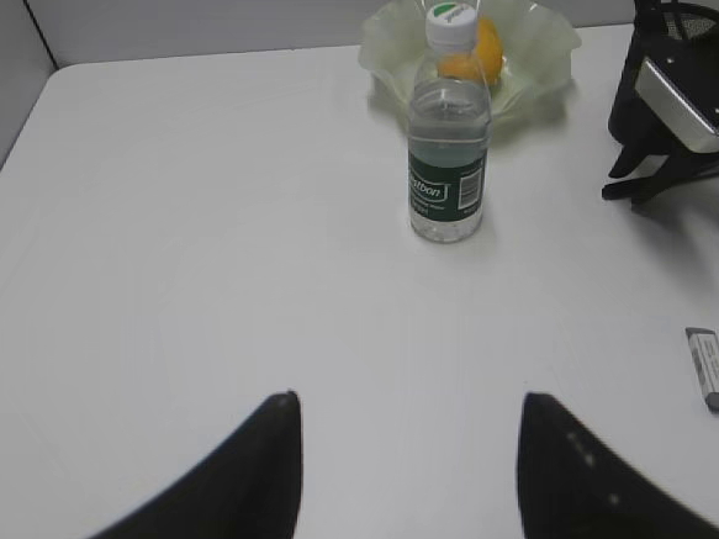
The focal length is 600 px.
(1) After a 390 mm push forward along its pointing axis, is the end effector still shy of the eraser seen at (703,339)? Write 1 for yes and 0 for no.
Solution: 0
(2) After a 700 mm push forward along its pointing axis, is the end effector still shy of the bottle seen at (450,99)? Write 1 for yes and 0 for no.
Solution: 0
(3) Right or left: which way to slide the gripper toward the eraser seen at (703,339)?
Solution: Right.
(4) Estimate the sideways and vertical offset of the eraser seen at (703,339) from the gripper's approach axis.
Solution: 200 mm to the right, 109 mm down.
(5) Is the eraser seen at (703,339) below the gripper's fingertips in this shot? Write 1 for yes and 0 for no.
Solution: 0.
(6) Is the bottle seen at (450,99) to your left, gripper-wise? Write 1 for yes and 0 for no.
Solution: 0
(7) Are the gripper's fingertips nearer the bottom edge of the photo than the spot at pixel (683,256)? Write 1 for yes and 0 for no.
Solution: 1.
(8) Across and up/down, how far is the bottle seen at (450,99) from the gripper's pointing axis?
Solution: 32 mm to the right, 41 mm up.
